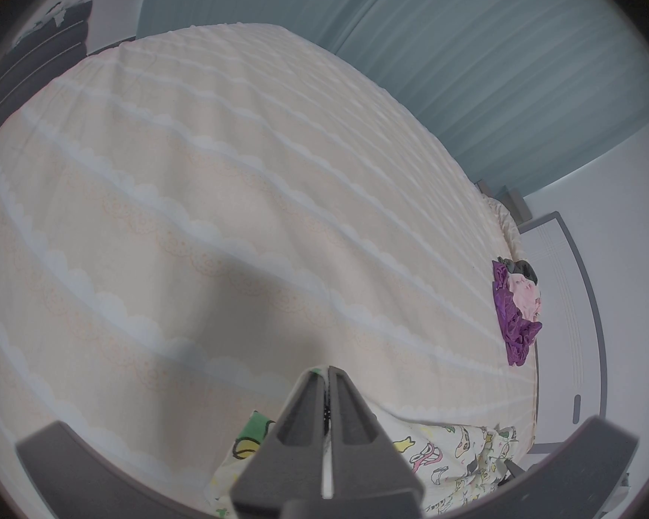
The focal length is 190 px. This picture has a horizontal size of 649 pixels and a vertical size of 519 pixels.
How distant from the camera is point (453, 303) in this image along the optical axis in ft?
0.89

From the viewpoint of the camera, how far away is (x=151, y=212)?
0.357ft

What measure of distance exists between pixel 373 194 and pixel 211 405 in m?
0.28

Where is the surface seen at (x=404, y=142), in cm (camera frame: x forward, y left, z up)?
(44.6, -20.8, 31.1)

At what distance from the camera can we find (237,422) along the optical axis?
3.52 inches

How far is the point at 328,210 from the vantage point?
0.645ft

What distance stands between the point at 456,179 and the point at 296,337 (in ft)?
2.72

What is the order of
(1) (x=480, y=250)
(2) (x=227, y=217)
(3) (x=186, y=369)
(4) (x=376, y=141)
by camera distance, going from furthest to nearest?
(1) (x=480, y=250) → (4) (x=376, y=141) → (2) (x=227, y=217) → (3) (x=186, y=369)

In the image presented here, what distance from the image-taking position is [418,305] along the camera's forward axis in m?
0.22

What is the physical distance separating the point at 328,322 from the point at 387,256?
11.5cm

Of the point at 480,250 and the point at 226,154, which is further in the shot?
the point at 480,250

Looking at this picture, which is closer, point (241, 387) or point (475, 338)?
point (241, 387)

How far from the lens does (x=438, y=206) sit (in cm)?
39.0

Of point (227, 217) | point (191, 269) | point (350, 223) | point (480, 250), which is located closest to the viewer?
point (191, 269)

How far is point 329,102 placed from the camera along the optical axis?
1.053 feet

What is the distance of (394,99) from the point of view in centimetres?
69.4

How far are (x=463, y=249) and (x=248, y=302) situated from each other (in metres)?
0.46

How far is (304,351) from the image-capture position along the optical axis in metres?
0.13

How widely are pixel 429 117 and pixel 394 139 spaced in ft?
3.07

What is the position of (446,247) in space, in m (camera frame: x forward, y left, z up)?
(0.328, -0.227, 0.024)

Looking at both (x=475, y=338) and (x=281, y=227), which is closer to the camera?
(x=281, y=227)

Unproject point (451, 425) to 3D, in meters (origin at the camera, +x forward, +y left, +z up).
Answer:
(0.171, -0.167, -0.215)

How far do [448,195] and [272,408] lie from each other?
0.60 meters
